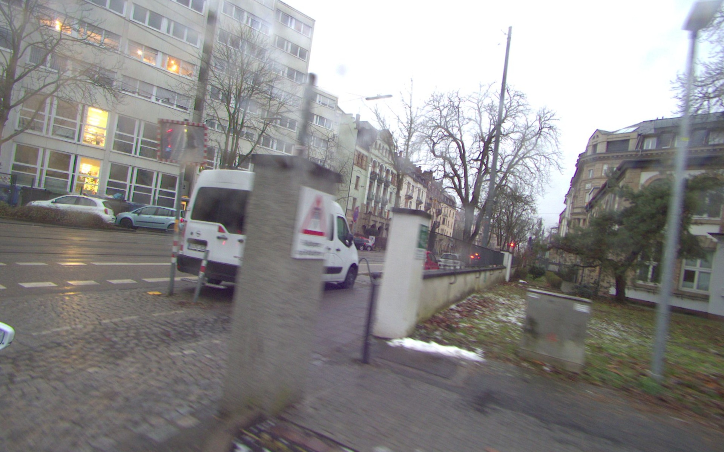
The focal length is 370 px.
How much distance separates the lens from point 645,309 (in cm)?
1633

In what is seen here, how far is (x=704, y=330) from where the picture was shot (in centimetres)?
1141

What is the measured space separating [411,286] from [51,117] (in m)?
32.9

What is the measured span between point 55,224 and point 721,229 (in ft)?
103

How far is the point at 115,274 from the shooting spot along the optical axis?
8.23 m

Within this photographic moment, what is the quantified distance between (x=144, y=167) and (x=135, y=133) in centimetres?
264

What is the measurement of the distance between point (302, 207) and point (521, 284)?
786 inches

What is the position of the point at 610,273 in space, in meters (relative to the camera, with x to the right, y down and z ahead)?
(10.40, 1.52, 15.70)

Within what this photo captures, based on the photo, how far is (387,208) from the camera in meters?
71.3

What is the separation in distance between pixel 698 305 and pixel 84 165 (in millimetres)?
39359

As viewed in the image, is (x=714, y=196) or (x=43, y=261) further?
(x=714, y=196)

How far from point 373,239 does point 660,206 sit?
42.5 m

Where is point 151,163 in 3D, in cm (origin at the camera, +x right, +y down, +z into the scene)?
(-1763, -581, 3088)

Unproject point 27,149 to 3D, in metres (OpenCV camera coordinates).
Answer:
(-23.76, -5.92, 26.29)

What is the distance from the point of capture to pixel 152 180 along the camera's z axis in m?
34.8

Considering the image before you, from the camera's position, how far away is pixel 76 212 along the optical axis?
19.1 meters

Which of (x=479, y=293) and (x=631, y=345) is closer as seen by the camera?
(x=631, y=345)

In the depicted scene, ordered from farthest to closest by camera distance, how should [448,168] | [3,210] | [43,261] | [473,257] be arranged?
[448,168] > [3,210] > [473,257] > [43,261]

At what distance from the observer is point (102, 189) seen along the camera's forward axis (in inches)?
1142

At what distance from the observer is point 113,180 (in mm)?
29489

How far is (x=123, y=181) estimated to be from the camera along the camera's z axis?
33557mm

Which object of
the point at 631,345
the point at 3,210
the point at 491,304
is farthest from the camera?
the point at 3,210

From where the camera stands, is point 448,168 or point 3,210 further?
point 448,168
